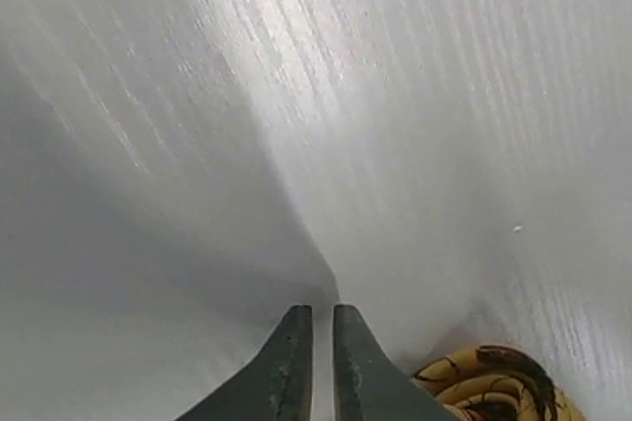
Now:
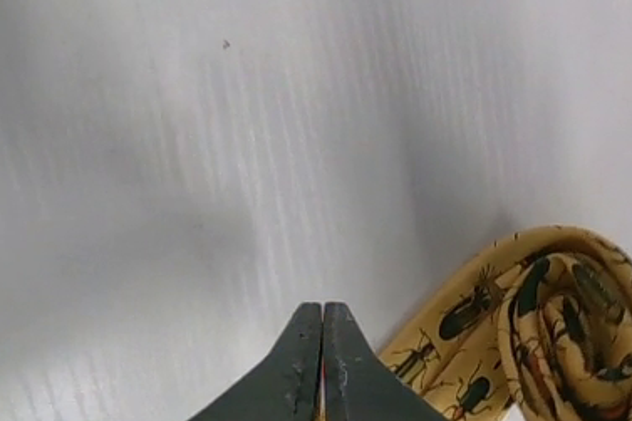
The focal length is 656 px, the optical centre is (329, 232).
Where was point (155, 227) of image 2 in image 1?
out of view
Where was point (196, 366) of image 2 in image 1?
out of view
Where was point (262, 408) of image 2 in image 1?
on the gripper
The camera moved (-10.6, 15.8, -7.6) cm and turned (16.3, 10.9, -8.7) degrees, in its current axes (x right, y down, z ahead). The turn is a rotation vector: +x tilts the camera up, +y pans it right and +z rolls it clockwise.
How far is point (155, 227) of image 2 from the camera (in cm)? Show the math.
In image 1: out of view, so can't triangulate
Depth ≈ 16.6 cm
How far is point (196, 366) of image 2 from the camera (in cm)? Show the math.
In image 1: out of view, so can't triangulate
Depth ≈ 18.1 cm
